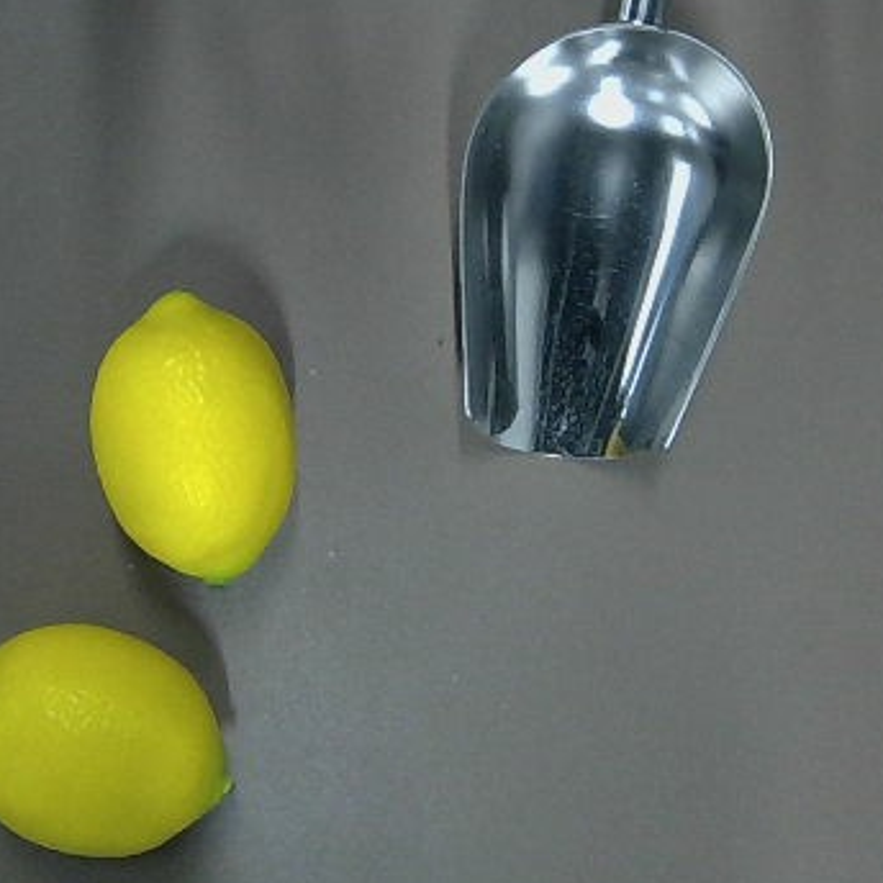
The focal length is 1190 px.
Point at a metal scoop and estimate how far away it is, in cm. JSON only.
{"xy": [614, 268], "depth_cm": 38.6}
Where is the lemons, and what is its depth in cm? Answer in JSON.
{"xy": [196, 437], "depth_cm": 35.7}
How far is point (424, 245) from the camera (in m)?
0.415
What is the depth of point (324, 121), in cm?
41.3
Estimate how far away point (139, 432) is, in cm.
35.9
